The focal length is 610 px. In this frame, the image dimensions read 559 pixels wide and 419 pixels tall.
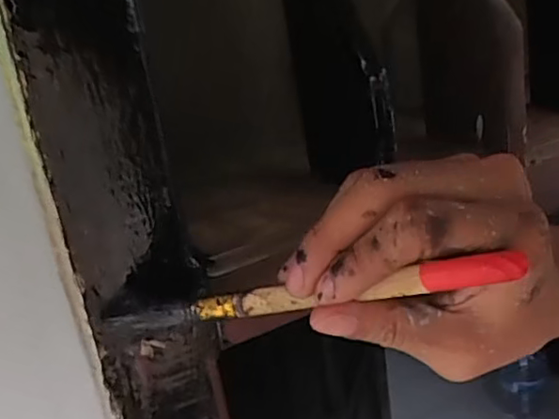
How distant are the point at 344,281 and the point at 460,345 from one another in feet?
0.20

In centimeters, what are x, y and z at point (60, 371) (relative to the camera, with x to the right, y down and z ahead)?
(-9.7, 7.2, 27.0)

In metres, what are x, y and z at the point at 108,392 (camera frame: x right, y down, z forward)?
(-0.078, 0.084, 0.280)

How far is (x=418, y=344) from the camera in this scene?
0.23 m

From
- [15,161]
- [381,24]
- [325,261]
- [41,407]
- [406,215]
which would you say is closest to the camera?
[406,215]

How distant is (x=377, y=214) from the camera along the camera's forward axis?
208 millimetres

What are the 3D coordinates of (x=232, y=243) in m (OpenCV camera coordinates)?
(-0.024, 0.017, 0.308)

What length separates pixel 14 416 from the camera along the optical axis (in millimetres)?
269

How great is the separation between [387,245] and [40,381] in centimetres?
16.9

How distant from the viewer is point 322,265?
8.49 inches

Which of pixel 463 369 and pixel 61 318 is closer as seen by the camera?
pixel 463 369

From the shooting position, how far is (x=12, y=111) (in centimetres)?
23.4

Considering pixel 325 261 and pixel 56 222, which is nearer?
pixel 325 261

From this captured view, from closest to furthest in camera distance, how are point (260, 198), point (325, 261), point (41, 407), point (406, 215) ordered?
point (406, 215)
point (325, 261)
point (41, 407)
point (260, 198)

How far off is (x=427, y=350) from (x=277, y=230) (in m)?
0.11

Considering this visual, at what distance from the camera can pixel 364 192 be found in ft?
0.69

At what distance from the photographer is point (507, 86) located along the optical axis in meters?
0.36

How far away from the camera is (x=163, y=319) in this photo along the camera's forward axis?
256 mm

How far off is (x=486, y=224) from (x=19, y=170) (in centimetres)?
17.7

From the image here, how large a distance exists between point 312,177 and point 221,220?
0.08 m

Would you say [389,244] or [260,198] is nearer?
[389,244]

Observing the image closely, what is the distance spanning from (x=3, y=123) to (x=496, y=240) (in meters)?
0.19

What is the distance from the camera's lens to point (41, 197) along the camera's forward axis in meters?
0.25
